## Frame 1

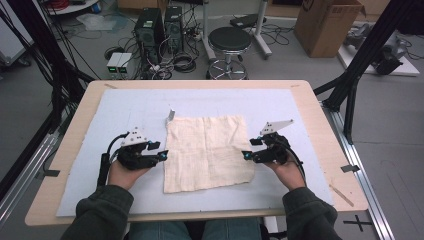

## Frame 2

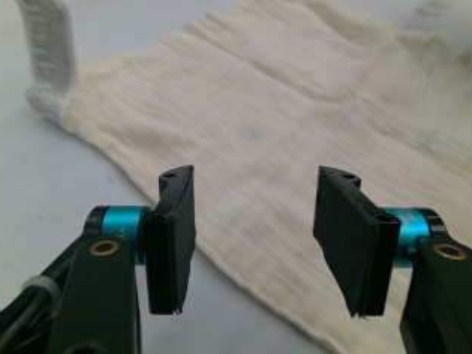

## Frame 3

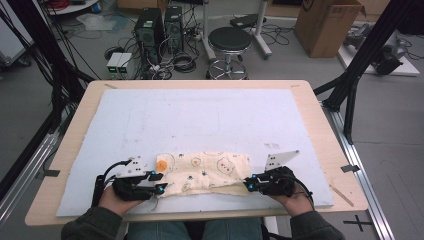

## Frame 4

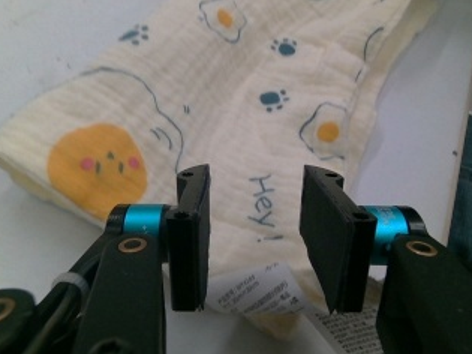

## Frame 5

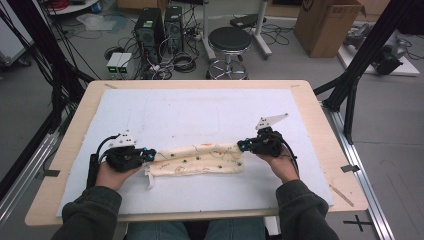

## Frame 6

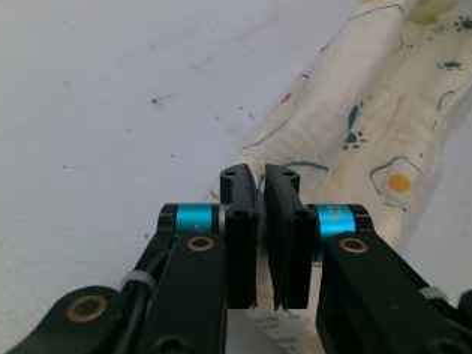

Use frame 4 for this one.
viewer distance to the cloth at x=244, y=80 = 18.7 centimeters
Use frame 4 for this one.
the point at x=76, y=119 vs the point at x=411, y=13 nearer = The point at x=76, y=119
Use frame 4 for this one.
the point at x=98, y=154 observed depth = 13.0 centimeters
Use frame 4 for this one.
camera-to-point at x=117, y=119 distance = 13.9 centimeters
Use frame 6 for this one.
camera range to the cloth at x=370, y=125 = 20.3 centimeters
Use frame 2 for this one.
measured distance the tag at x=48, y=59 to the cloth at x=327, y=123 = 17.8 centimeters
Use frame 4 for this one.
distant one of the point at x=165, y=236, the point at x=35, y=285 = The point at x=35, y=285
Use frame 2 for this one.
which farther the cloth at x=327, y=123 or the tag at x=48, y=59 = The cloth
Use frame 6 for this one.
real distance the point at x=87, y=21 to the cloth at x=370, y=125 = 21.6 centimeters
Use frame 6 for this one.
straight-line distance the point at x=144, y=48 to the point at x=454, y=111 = 21.5 centimeters
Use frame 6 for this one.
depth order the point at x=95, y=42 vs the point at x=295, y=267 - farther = The point at x=95, y=42
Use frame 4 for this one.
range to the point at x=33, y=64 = 17.8 centimeters
